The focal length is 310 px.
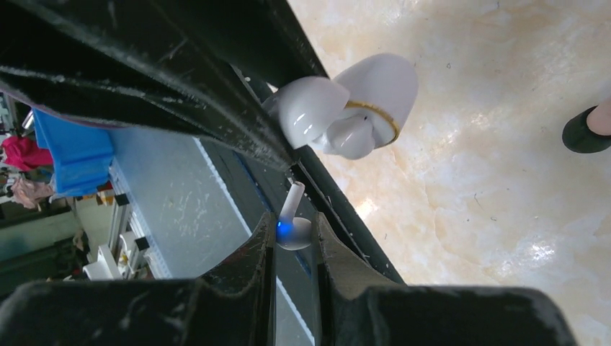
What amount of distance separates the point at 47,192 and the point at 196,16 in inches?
141.56

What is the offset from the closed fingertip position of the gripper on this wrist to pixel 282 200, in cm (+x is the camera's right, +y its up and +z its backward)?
(-2.1, -0.8, -19.6)

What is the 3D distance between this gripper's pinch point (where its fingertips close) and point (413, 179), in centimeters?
12.1

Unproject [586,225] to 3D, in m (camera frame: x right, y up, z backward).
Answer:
(0.155, -0.028, -0.170)

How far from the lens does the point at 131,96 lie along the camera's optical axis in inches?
3.69

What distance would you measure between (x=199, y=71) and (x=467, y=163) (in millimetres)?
189

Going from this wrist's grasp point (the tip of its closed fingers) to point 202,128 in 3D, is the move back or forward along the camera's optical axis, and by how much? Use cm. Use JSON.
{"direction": "back", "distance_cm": 4.9}

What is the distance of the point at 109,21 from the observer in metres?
0.054

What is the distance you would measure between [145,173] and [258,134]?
0.609 metres

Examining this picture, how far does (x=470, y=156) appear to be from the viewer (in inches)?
7.98

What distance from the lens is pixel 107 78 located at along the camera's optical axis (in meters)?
0.077

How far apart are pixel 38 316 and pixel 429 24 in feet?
0.752

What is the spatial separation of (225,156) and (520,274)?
0.322 m

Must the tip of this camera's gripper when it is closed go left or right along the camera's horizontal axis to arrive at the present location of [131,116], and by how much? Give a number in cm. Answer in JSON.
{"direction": "left", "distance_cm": 5.0}

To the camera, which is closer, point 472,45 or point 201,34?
point 201,34

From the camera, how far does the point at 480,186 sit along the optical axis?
0.664ft

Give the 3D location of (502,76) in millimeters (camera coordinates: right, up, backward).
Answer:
(115, 57, -180)

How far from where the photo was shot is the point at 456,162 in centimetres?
20.9

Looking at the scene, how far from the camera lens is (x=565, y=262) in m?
0.180

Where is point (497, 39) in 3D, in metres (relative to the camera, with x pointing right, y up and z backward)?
(0.110, 0.078, -0.177)

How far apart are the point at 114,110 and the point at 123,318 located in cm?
8.2

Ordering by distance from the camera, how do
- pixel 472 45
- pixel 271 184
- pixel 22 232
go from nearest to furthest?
1. pixel 472 45
2. pixel 271 184
3. pixel 22 232

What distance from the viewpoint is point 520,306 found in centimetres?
3.2

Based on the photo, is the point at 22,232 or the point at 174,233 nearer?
the point at 174,233

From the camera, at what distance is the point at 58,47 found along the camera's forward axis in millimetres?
75

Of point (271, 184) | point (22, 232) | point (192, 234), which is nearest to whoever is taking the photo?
point (271, 184)

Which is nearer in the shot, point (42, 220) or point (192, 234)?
point (192, 234)
